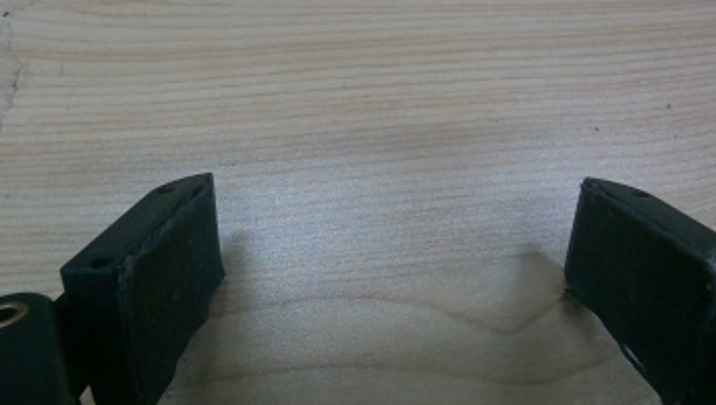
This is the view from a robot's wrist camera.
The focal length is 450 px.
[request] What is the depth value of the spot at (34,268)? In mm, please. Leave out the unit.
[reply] 99
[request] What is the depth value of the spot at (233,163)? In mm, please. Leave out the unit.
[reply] 111
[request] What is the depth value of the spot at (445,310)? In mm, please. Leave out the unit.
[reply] 97
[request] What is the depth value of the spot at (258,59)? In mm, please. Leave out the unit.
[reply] 125
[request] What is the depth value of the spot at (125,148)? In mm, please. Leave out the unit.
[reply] 112
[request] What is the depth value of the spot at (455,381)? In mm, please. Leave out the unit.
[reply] 91
